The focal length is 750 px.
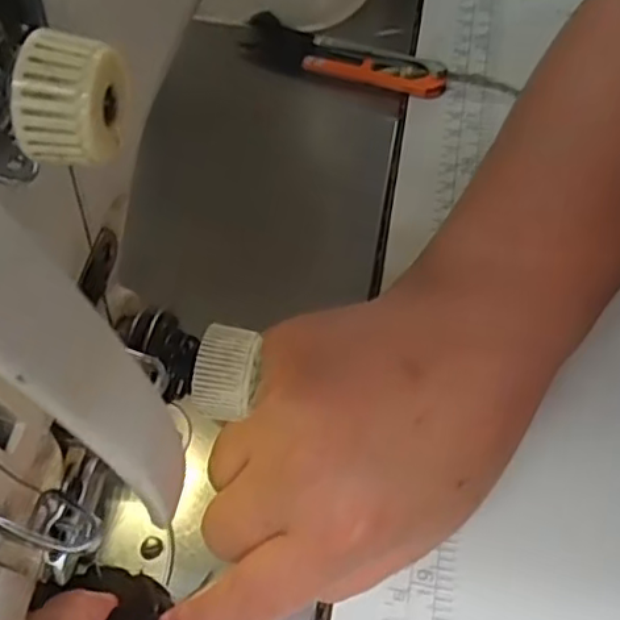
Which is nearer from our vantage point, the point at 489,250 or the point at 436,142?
the point at 489,250

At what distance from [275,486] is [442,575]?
0.261 feet

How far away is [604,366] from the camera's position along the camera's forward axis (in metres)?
0.290

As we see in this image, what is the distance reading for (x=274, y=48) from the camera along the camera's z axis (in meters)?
0.365

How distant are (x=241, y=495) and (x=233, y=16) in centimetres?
24.7

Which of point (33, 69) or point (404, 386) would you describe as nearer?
point (33, 69)

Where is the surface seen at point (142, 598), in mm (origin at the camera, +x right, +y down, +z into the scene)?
(-55, 95, 252)

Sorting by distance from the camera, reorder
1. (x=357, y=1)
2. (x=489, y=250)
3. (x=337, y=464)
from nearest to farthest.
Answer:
1. (x=337, y=464)
2. (x=489, y=250)
3. (x=357, y=1)

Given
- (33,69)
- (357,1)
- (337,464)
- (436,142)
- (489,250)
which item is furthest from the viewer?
(357,1)

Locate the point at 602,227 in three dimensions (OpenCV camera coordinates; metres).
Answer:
(0.099, -0.028, 0.248)

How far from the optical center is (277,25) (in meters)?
0.363

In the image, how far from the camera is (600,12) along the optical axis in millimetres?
290

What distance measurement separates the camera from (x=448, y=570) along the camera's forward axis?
0.853 ft

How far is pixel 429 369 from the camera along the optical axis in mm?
228

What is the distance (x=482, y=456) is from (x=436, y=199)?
137mm

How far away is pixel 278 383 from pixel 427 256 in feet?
0.238

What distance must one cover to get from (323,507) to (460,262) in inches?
3.68

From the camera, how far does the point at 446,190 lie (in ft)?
1.076

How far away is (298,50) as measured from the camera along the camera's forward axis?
1.203 ft

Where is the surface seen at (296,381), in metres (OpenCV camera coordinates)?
(-0.004, 0.022, 0.229)

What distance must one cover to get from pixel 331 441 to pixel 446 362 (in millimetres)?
44

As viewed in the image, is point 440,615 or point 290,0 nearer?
point 440,615

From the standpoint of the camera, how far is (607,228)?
9.77 inches
